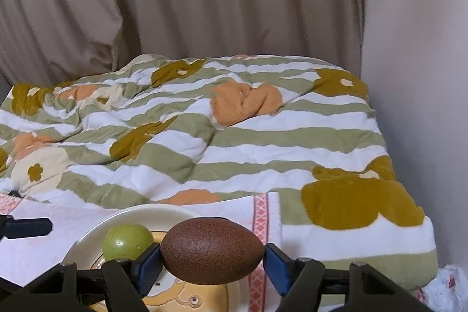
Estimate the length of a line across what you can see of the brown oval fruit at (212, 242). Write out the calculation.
Actual span ≈ 3.7 cm
Endpoints: (212, 217), (212, 284)
Apparent span = 284 - 217 = 67 px
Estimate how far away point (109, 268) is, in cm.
8.8
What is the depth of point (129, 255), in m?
0.217
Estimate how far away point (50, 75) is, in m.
1.208
